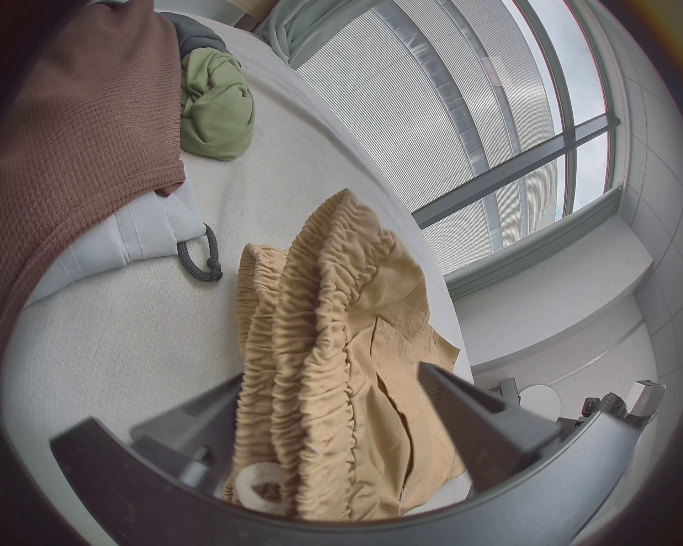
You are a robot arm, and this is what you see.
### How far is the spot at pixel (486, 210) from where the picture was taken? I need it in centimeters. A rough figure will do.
~123 cm

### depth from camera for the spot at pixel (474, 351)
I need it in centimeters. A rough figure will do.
~155 cm

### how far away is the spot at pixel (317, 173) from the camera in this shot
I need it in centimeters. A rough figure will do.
~23 cm

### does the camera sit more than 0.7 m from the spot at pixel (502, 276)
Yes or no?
yes

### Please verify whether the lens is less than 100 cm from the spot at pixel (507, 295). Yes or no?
no

